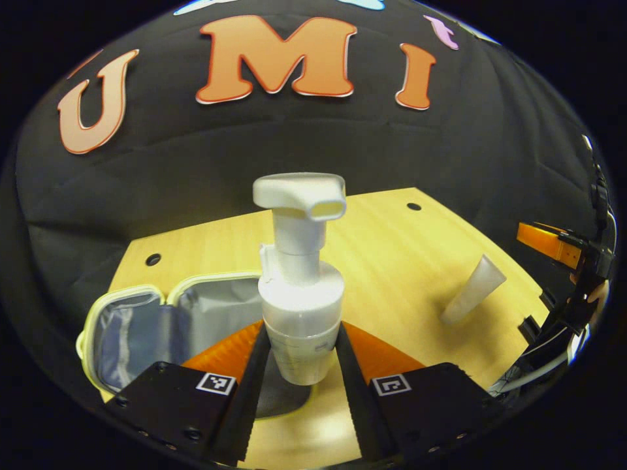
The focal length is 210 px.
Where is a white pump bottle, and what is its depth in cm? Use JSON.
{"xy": [298, 287], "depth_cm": 9.7}
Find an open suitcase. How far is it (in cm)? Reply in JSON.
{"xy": [147, 324], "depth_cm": 29.2}
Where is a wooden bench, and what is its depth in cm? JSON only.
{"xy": [396, 261], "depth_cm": 46.4}
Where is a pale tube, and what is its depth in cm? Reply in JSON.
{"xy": [473, 290], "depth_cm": 25.4}
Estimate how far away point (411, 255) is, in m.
0.48
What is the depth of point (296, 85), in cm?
36.6
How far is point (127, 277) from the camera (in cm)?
44.9
